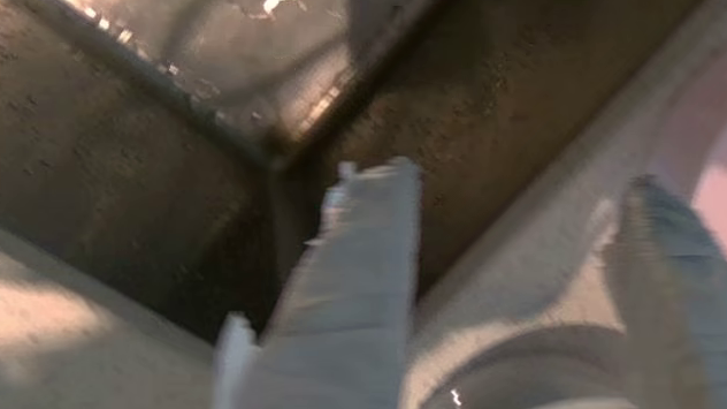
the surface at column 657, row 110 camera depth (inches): 10.0
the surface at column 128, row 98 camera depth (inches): 16.4
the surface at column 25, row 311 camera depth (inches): 10.0
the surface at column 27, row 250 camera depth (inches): 10.3
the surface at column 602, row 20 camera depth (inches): 11.6
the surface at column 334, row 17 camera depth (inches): 17.6
